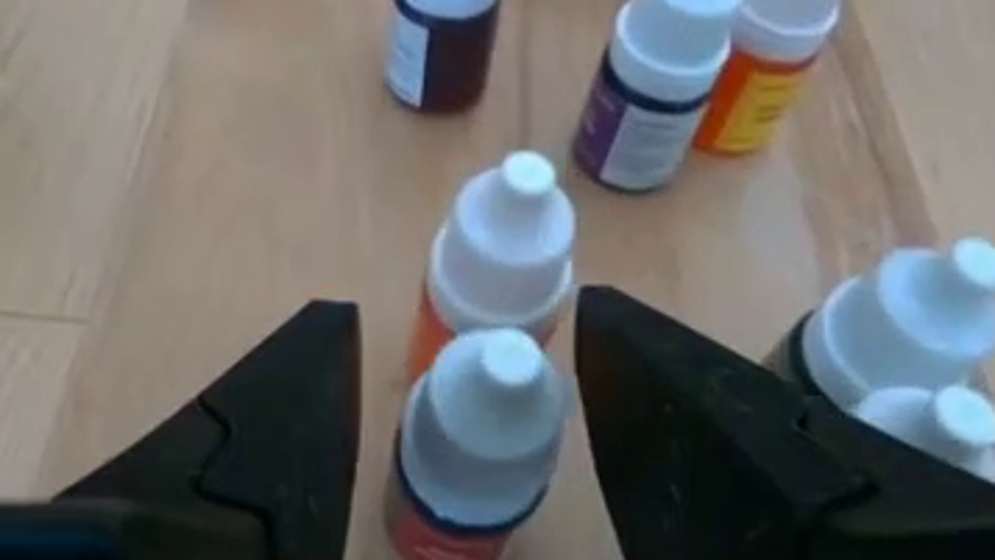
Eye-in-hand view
Question: Need depth of the red-filled bottle at pixel (469, 455) from the camera. [inches] Roughly is fine.
Answer: 4 inches from the camera.

